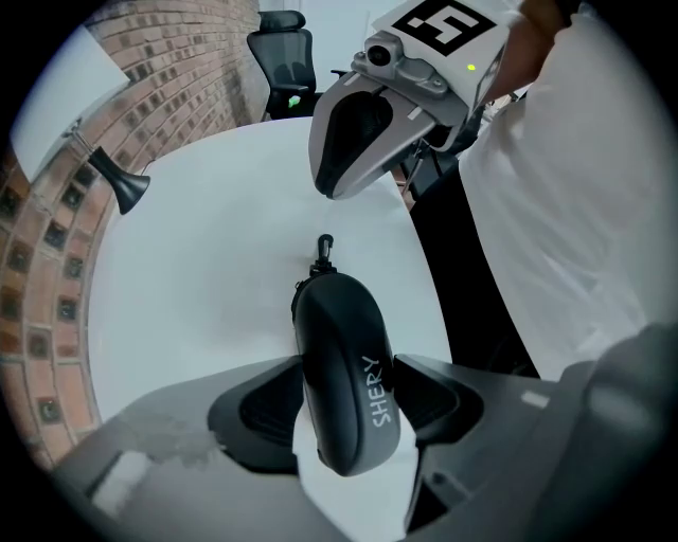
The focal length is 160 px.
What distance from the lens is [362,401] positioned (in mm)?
87

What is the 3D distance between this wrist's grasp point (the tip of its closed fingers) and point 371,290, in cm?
6.7

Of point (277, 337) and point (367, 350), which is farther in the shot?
point (277, 337)

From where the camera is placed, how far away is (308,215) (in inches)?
7.03

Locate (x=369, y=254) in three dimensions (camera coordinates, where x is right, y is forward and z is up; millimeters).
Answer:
(29, 172, 23)

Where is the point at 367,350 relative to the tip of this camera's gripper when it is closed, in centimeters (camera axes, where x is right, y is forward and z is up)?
(0.8, -1.0, 0.3)

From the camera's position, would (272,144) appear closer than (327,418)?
No

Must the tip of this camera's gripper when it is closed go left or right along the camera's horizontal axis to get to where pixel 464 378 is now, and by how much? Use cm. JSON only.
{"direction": "right", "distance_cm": 5.0}

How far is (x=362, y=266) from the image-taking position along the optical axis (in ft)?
0.549

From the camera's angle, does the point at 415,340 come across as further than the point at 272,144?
No

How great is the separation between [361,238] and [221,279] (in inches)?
6.28

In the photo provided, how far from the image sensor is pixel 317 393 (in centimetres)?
9.5

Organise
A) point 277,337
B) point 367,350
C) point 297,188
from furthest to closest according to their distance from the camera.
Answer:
point 297,188
point 277,337
point 367,350

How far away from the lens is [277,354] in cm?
13.4

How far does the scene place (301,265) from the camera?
16.1 cm

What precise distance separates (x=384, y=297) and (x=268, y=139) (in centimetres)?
32.5

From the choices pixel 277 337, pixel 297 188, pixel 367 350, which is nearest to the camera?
pixel 367 350

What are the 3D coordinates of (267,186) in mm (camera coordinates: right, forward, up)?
(-100, 186, 119)

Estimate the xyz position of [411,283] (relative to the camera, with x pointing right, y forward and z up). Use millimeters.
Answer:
(76, 168, -8)

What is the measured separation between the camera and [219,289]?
0.143 m

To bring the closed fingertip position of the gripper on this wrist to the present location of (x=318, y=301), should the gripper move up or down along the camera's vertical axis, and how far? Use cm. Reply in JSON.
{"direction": "up", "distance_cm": 3.5}

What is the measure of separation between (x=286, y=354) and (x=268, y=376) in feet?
0.223

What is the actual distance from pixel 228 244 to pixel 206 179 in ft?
0.471

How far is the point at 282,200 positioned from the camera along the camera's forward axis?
18.1cm

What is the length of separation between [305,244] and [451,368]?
0.163 meters

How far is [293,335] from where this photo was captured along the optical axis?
140 mm
